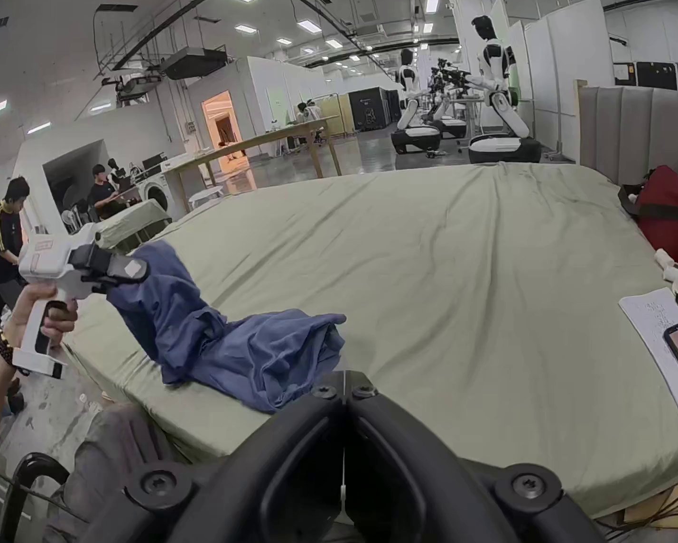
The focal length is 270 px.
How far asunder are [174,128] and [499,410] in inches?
351.36

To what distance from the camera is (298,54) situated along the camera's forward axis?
21.373 ft

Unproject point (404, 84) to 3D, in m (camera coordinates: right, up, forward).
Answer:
(0.891, 2.546, 3.023)

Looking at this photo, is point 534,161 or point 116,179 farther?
point 116,179

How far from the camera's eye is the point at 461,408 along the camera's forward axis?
0.788 feet

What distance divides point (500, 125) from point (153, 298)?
18.837 ft

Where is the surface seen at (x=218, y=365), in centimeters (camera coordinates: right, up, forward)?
(-16.3, -12.9, 33.1)

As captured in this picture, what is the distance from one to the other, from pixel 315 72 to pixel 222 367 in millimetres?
9114

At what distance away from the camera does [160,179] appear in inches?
94.40

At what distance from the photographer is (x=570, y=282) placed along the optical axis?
32.8 cm

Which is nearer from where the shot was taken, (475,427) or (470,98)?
(475,427)

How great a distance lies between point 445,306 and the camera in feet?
1.212

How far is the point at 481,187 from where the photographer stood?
741 mm

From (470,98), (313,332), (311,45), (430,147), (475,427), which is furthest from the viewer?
(311,45)

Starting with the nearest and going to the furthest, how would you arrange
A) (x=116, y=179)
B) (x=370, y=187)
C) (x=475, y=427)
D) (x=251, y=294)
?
(x=475, y=427) → (x=251, y=294) → (x=370, y=187) → (x=116, y=179)

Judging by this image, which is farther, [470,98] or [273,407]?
[470,98]

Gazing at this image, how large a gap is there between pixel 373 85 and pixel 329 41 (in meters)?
1.999

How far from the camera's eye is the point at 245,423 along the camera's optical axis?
275mm

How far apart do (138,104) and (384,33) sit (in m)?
7.613

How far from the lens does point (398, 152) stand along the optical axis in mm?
3611

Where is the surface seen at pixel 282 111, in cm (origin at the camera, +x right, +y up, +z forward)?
(-172.4, 471.8, 696.7)

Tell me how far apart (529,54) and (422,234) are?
158.34 inches

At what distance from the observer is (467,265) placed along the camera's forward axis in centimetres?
43.5
